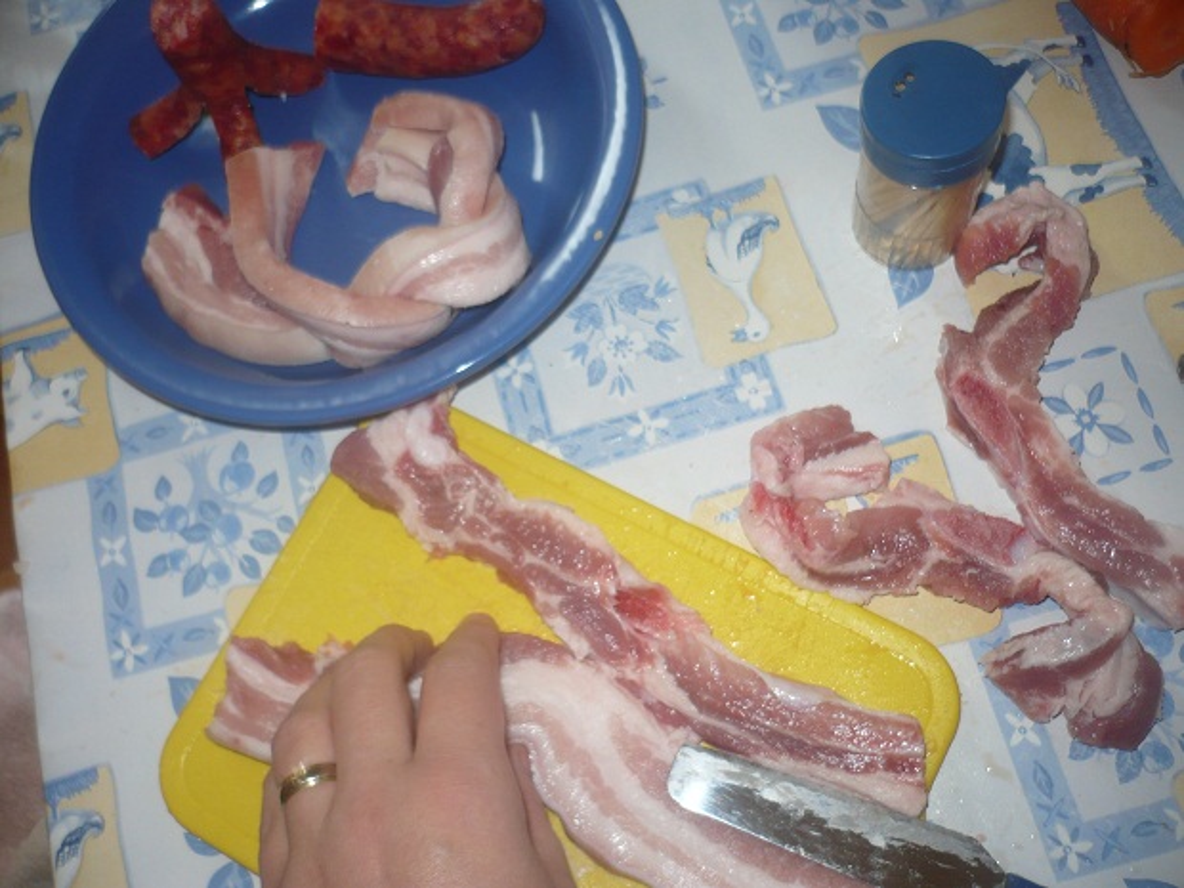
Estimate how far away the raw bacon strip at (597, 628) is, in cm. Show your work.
Edge pixels: (357, 428), (922, 809)
True span: about 23.1 cm
Apparent span = sqrt((922 - 357)^2 + (809 - 428)^2) = 681 px
Focal length: about 1200 px
Depth = focal length * true span / apparent span = 1200 * 23.1 / 681 = 40.7 cm
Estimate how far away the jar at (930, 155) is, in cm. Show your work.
Edge pixels: (938, 39), (923, 268)
True span: about 8.2 cm
Apparent span = sqrt((938 - 923)^2 + (268 - 39)^2) = 229 px
Depth = focal length * true span / apparent span = 1200 * 8.2 / 229 = 43.0 cm
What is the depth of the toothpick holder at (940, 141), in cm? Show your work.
Edge pixels: (937, 40), (923, 268)
True span: about 8.2 cm
Apparent span = sqrt((937 - 923)^2 + (268 - 40)^2) = 228 px
Depth = focal length * true span / apparent span = 1200 * 8.2 / 228 = 43.2 cm
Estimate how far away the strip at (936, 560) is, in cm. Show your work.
Edge pixels: (750, 449), (1158, 714)
True span: about 16.5 cm
Apparent span = sqrt((1158 - 750)^2 + (714 - 449)^2) = 487 px
Depth = focal length * true span / apparent span = 1200 * 16.5 / 487 = 40.7 cm
